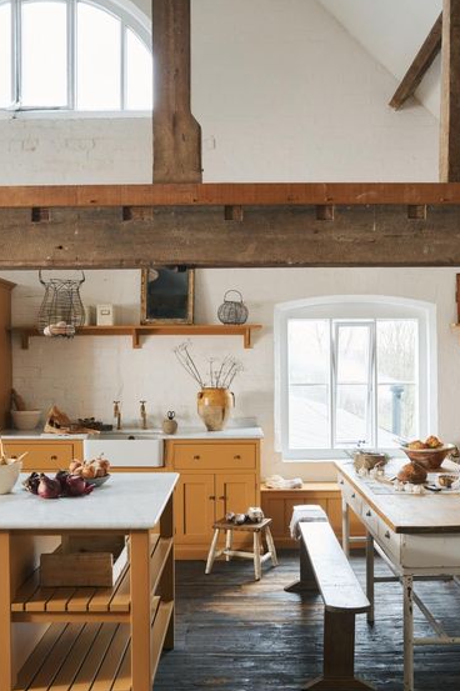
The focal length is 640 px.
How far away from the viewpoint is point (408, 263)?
2920 mm

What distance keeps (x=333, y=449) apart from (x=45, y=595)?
393 centimetres

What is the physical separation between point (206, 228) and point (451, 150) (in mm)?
1235

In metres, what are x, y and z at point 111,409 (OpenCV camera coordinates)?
(-1.11, 0.60, 6.04)

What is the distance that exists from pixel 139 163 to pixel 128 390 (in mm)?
2132

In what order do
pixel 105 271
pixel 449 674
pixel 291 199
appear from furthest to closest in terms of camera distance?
pixel 105 271
pixel 449 674
pixel 291 199

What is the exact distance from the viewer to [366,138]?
19.8 ft

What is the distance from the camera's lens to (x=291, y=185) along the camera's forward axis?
2762mm

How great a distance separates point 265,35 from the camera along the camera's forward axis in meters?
6.02

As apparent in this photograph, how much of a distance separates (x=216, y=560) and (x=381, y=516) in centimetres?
238

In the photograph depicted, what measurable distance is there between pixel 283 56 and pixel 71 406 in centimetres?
381

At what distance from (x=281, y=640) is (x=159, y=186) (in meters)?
2.69

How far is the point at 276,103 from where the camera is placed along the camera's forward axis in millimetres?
6032

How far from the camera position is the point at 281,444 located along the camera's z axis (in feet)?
20.3

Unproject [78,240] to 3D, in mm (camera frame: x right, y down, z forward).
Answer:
(-671, -463, 2844)

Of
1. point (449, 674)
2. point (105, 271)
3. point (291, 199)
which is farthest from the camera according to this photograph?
point (105, 271)

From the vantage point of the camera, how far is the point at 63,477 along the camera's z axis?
10.3 feet

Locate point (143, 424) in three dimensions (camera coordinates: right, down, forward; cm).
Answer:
(-80, 73, 590)

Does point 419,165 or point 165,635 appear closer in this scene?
point 165,635

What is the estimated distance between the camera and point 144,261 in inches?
111

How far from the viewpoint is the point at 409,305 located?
20.0ft

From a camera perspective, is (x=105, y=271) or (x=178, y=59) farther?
(x=105, y=271)

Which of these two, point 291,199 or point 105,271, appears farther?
point 105,271
